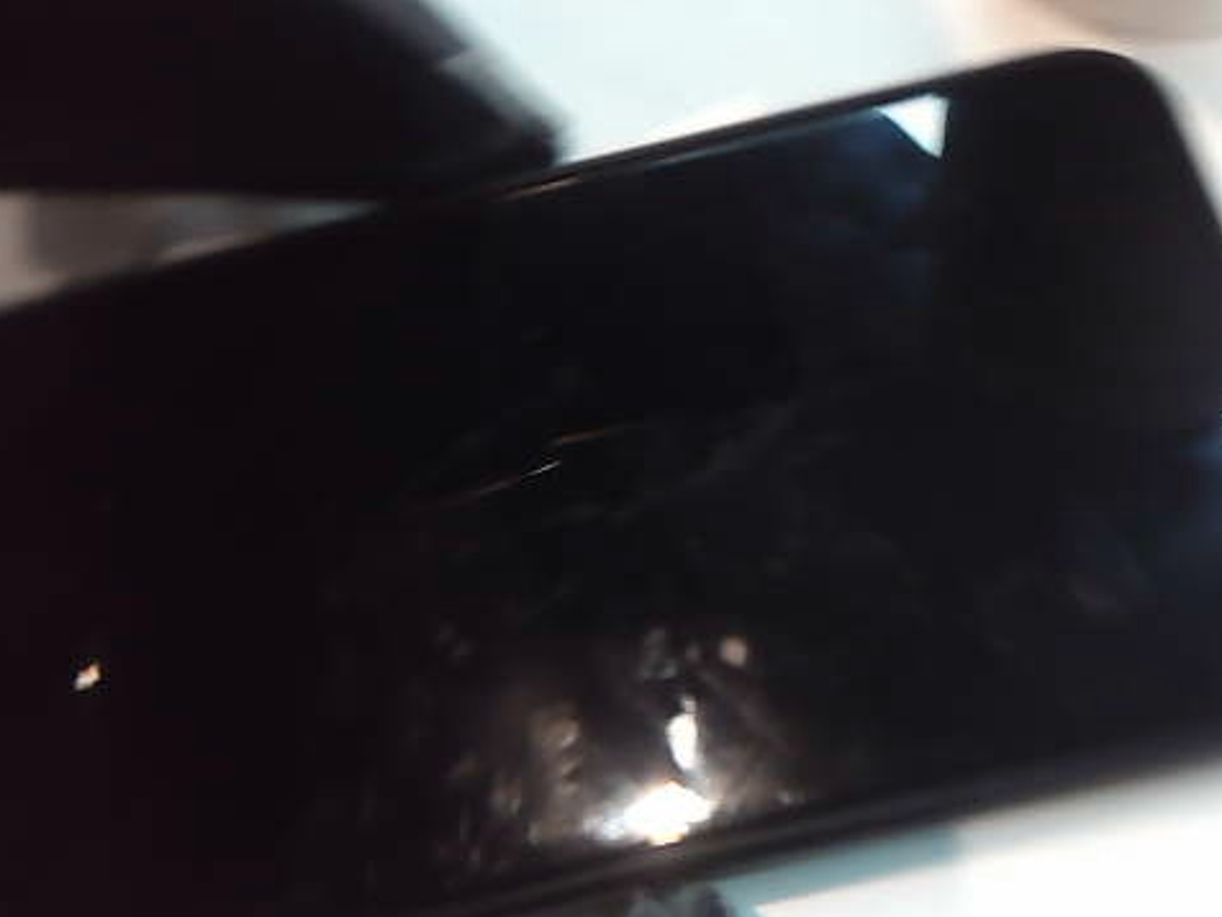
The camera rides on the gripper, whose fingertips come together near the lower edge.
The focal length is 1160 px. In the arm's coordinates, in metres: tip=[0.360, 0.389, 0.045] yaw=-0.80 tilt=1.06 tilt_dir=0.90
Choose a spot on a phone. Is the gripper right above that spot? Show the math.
Phone: at (702, 502)
Going straight down, the gripper lands at: (693, 909)
Offset right in the picture ≈ 0.000 m
Offset up in the picture ≈ 0.036 m
Picture right, in the arm's axes = (cos(yaw), sin(yaw)) = (cos(-0.80), sin(-0.80)) = (0.697, -0.717)
Picture up, in the arm's axes = (-sin(yaw), cos(yaw)) = (0.717, 0.697)
Move = offset right × picture right + offset up × picture up = 0.000 × (0.697, -0.717) + 0.036 × (0.717, 0.697) = (0.026, 0.025) m
New position = tip + move = (0.360, 0.389) + (0.026, 0.025) = (0.386, 0.414) m
Distance to move = √(0.026² + 0.025²) = 0.036 m
Lined up (within 0.02 m)? 0.036 ≥ 0.02, so no
